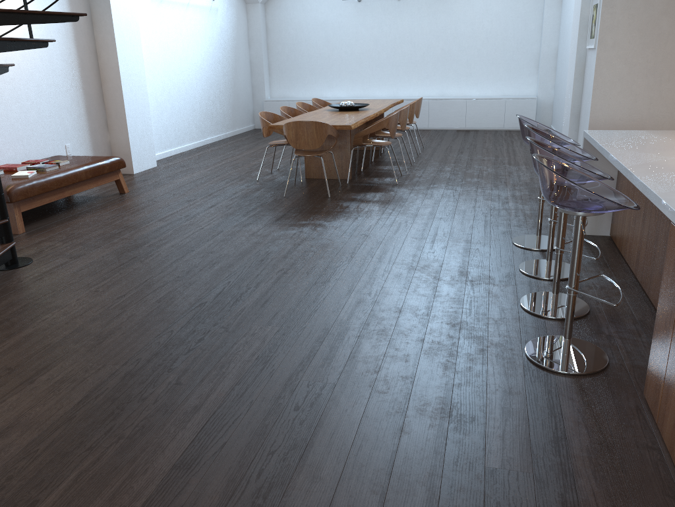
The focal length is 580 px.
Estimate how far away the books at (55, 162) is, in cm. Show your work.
Endpoints: (40, 163), (69, 161)
Real span ≈ 31.0 cm
Span in pixels = sqrt((69 - 40)^2 + (163 - 161)^2) = 29 px
Distance = focal length * real span / span in pixels = 580 * 31.0 / 29 = 620.0 cm
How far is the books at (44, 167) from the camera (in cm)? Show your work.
Endpoints: (26, 168), (59, 167)
Real span ≈ 33.5 cm
Span in pixels = sqrt((59 - 26)^2 + (168 - 167)^2) = 33 px
Distance = focal length * real span / span in pixels = 580 * 33.5 / 33 = 588.8 cm
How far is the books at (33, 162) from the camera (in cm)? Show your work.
Endpoints: (21, 162), (47, 161)
Real span ≈ 27.9 cm
Span in pixels = sqrt((47 - 21)^2 + (162 - 161)^2) = 26 px
Distance = focal length * real span / span in pixels = 580 * 27.9 / 26 = 622.4 cm
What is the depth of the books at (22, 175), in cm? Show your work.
Endpoints: (11, 175), (36, 173)
Real span ≈ 24.7 cm
Span in pixels = sqrt((36 - 11)^2 + (175 - 173)^2) = 25 px
Distance = focal length * real span / span in pixels = 580 * 24.7 / 25 = 573.0 cm
